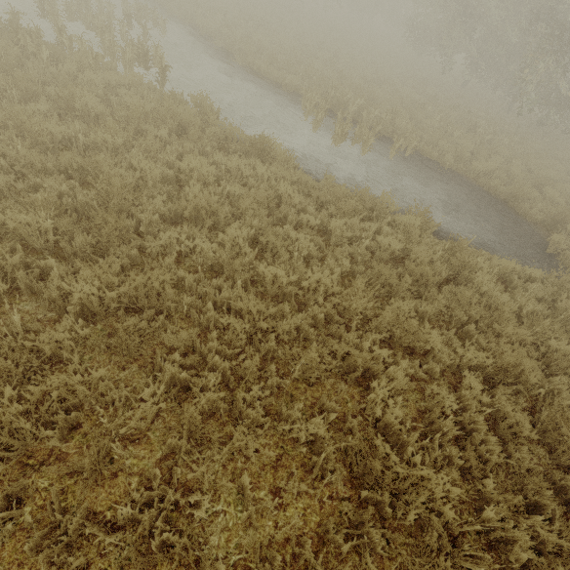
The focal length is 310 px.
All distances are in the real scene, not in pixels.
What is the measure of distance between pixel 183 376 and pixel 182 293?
143cm

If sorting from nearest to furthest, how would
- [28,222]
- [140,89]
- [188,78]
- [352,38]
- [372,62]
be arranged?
[28,222] → [140,89] → [188,78] → [372,62] → [352,38]

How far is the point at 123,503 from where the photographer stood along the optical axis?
2587 mm

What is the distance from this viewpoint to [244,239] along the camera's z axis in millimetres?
5326

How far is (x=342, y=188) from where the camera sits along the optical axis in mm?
6734

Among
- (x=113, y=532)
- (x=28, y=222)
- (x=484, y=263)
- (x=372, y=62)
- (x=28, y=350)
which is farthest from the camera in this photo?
(x=372, y=62)

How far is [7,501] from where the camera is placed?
2.67 m

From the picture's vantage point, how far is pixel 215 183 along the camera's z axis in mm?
6172

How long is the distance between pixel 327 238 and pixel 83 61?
7660 mm

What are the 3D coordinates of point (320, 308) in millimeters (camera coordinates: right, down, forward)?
(533, 356, 4610)

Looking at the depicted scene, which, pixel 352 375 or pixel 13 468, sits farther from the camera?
pixel 352 375

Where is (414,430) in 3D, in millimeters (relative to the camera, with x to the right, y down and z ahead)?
(1696, 1911, 4046)

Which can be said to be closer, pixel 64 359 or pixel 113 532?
pixel 113 532

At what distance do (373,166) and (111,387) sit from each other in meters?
9.41

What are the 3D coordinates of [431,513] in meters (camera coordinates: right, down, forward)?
(1.49, 2.32, 3.13)

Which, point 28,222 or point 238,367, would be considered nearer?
point 238,367

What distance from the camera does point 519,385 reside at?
15.0ft

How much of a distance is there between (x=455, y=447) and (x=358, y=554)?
188cm

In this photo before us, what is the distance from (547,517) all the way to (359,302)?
3176 mm

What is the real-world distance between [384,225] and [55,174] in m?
6.05

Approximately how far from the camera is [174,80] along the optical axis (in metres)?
10.6

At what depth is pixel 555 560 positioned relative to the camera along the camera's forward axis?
3138 millimetres

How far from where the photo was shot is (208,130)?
7.53m
